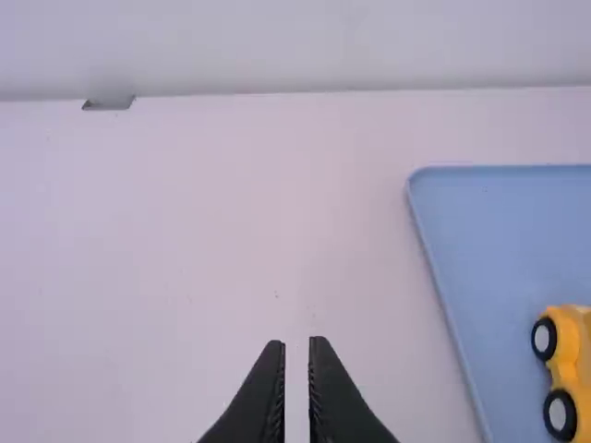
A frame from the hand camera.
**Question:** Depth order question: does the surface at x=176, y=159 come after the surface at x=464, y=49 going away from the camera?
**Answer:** nope

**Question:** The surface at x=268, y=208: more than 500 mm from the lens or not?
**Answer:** nope

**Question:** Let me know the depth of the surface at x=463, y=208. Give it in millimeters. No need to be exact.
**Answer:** ~345 mm

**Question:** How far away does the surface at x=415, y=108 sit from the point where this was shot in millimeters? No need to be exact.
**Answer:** ~470 mm

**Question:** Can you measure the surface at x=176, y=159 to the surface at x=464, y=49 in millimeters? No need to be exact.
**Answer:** ~412 mm

